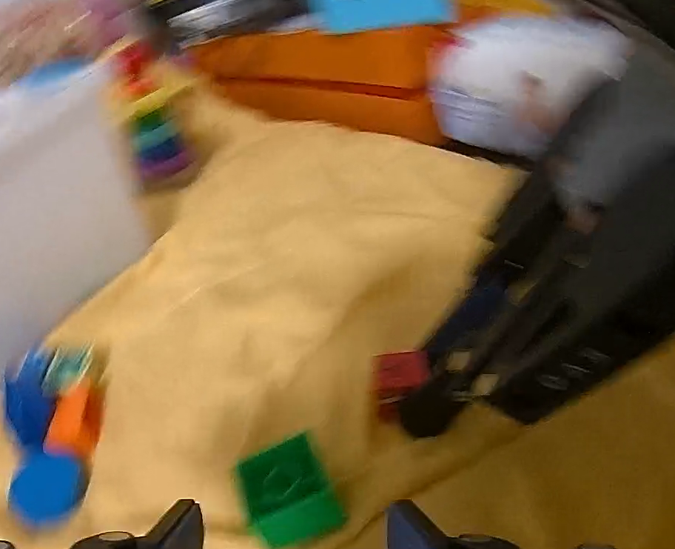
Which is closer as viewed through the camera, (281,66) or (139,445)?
(139,445)

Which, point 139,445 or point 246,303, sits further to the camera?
point 246,303

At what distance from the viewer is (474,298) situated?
192 mm

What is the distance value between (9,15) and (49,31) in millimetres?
99

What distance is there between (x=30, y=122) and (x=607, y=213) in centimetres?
24.9

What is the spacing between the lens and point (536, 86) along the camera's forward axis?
33.4 cm

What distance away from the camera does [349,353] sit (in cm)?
23.8

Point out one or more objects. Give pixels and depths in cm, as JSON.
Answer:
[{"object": "red cube", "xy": [399, 371], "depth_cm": 20.2}, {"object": "green block", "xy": [290, 491], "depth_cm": 16.3}]

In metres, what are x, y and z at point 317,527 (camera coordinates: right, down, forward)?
(-0.006, 0.081, 0.164)

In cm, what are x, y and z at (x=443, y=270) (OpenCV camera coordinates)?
(5.2, -0.3, 27.0)

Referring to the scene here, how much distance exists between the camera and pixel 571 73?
314mm

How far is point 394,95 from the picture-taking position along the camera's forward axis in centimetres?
40.0

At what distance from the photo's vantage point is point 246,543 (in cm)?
17.1

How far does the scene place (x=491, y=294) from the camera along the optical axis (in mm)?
189

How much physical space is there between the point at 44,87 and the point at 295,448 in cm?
29.4

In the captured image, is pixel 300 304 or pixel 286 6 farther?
pixel 286 6

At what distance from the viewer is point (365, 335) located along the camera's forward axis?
244 mm

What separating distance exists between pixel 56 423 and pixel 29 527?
0.169 ft
